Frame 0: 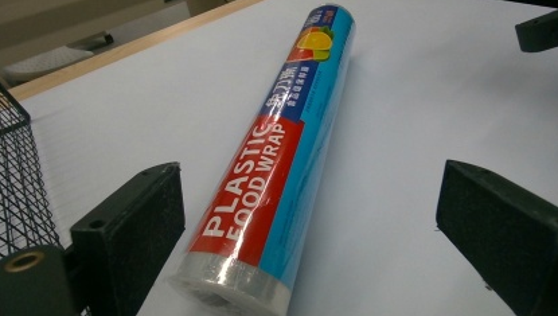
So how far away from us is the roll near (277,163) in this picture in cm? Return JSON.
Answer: {"estimate_cm": 16.4}
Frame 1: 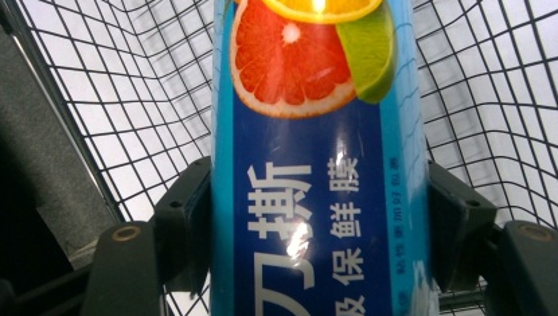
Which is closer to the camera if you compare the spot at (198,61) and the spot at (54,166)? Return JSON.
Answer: {"estimate": "spot at (198,61)"}
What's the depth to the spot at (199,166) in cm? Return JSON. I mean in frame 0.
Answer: {"estimate_cm": 24.1}
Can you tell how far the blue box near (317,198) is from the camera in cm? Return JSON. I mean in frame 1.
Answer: {"estimate_cm": 6.1}
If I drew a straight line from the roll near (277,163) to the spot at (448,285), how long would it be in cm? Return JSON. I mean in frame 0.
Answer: {"estimate_cm": 11.6}
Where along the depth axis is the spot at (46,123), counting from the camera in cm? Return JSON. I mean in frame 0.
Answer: {"estimate_cm": 30.7}
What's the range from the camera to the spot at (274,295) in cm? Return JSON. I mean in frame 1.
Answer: {"estimate_cm": 6.2}
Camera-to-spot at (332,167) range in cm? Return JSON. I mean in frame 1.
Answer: {"estimate_cm": 6.1}
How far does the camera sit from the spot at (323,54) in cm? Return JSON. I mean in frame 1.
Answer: {"estimate_cm": 6.0}
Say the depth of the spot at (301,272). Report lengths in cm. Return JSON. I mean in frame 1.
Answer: {"estimate_cm": 6.1}
